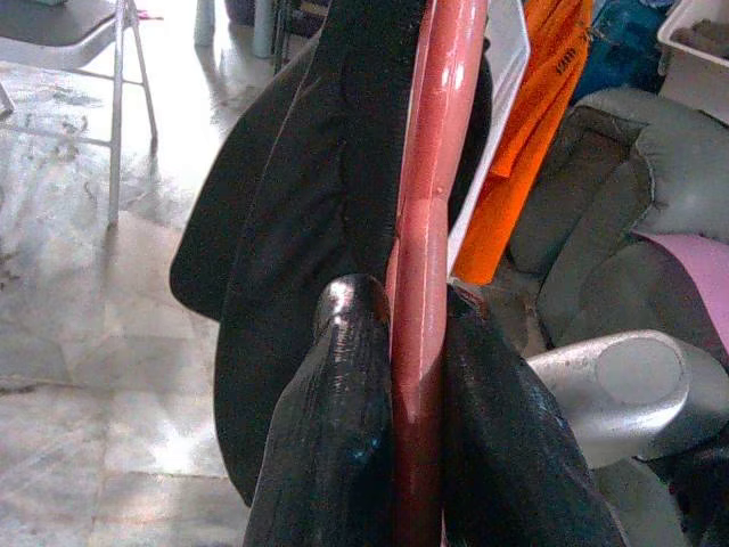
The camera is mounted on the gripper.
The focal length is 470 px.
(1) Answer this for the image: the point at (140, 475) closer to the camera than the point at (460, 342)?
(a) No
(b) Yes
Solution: a
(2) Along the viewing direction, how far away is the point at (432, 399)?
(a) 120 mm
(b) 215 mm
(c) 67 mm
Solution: c
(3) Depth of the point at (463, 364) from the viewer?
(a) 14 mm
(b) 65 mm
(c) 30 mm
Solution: b
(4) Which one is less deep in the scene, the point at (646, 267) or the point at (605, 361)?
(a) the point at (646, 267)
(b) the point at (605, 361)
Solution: b
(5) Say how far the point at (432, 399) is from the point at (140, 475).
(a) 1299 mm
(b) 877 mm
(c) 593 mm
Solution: b
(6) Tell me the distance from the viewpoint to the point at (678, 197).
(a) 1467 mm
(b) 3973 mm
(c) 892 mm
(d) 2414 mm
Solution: c
